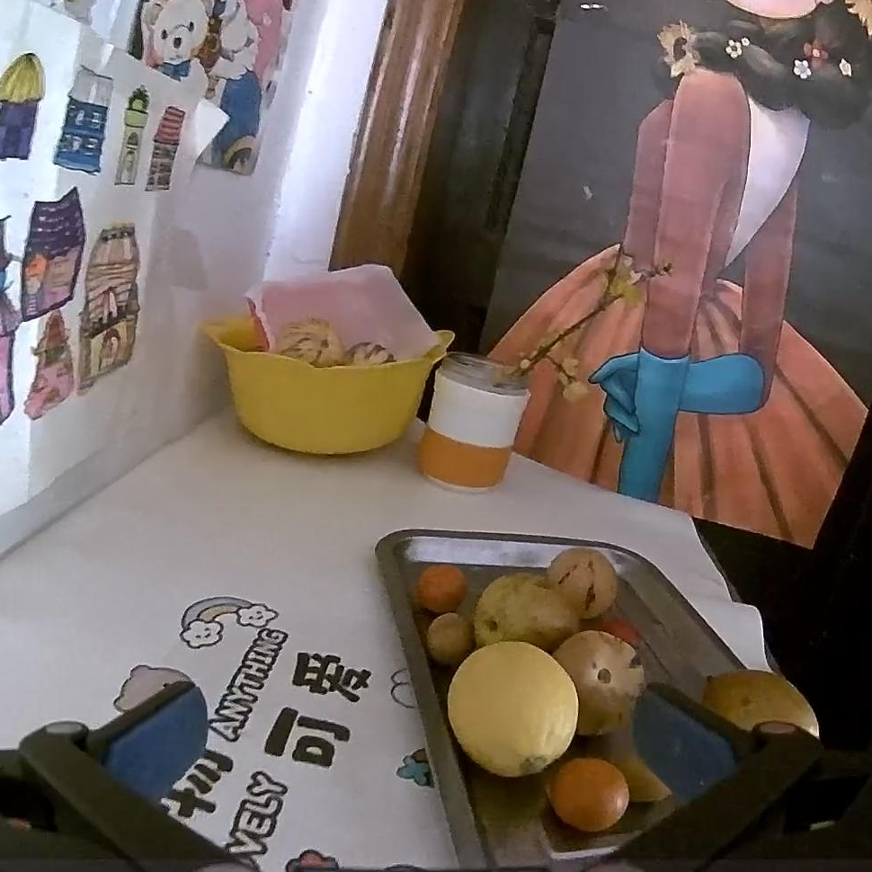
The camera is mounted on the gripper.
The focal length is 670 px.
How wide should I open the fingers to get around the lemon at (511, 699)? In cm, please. 5.4
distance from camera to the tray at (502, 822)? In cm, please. 24.9
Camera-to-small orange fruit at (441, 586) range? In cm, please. 38.3
